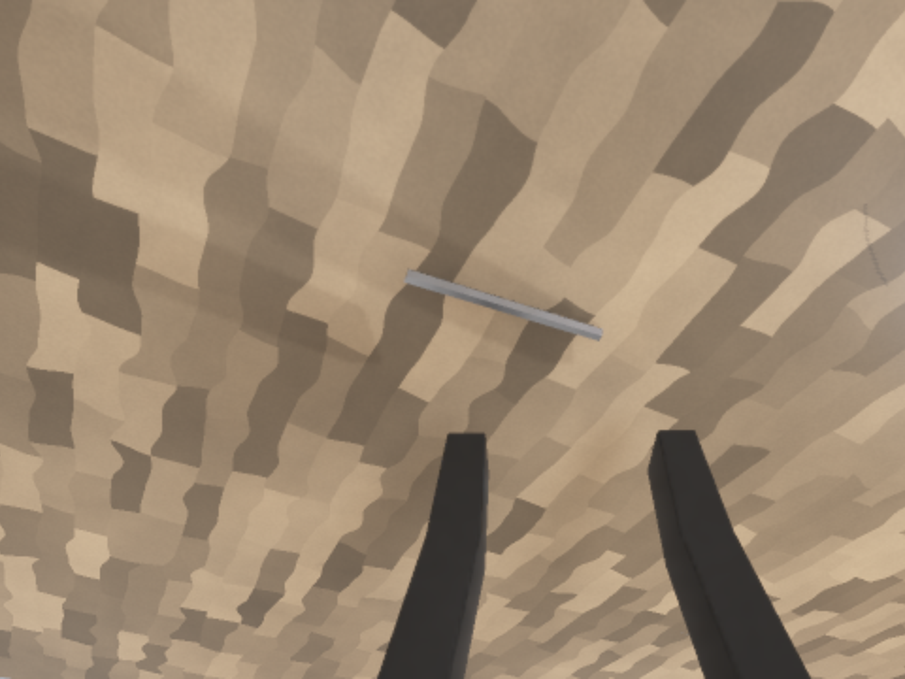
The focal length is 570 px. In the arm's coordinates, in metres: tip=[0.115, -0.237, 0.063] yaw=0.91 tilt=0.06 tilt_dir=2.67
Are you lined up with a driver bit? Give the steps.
Driver bit: at (502, 304)
Where the gripper would land: (564, 385)
Gap right in the picture ≈ -0.014 m
Gap up in the picture ≈ 0.027 m
Picture right, in the arm's axes = (cos(yaw), sin(yaw)) = (cos(0.91), sin(0.91)) = (0.614, 0.790)
Picture up, in the arm's axes = (-sin(yaw), cos(yaw)) = (-0.790, 0.614)
Move = gap right · picture right + gap up · picture up = -0.014 · (0.614, 0.790) + 0.027 · (-0.790, 0.614) = (-0.030, 0.006) m
Target = tip + move = (0.115, -0.237) + (-0.030, 0.006) = (0.085, -0.231) m
Distance to move = √((-0.030)² + 0.006²) = 0.031 m
Lined up (within 0.02 m)? 0.031 ≥ 0.02, so no
